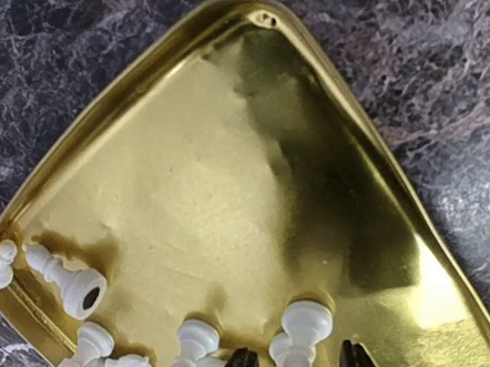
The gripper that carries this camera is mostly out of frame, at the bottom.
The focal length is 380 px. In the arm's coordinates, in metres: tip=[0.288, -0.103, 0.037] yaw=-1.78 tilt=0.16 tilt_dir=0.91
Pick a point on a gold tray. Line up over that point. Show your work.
Gold tray: pixel (227, 183)
Going straight down, the gripper lands at: (307, 319)
Gap right in the image ≈ -0.022 m
Gap up in the image ≈ 0.042 m
Image right, in the arm's axes = (cos(yaw), sin(yaw)) = (cos(-1.78), sin(-1.78)) = (-0.208, -0.978)
Image up, in the arm's axes = (-sin(yaw), cos(yaw)) = (0.978, -0.208)
Move = gap right · image right + gap up · image up = -0.022 · (-0.208, -0.978) + 0.042 · (0.978, -0.208) = (0.046, 0.013) m
Goal = tip + move = (0.288, -0.103) + (0.046, 0.013) = (0.334, -0.090) m
Distance to move = √(0.046² + 0.013²) = 0.048 m
Lined up before the move (within 0.02 m)? 0.048 ≥ 0.02, so no
